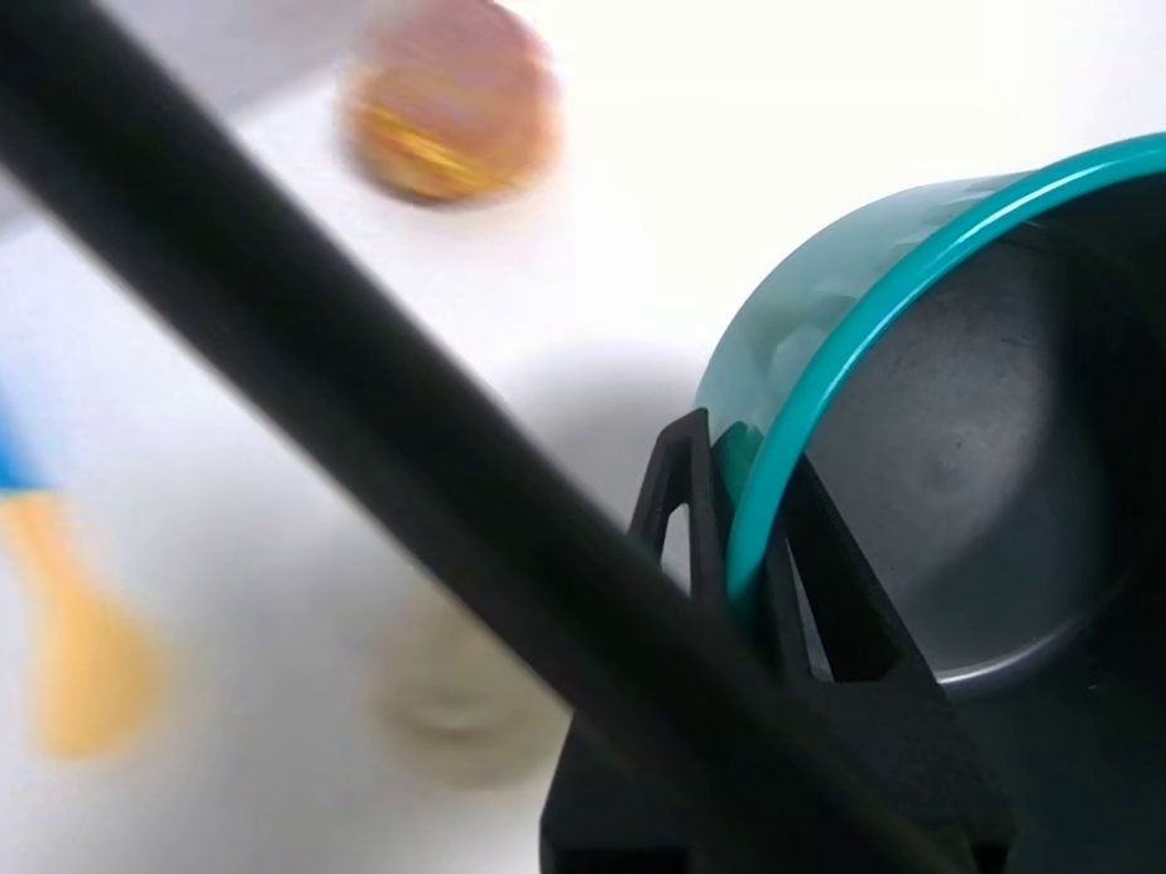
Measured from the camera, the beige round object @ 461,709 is 27.7 centimeters away.
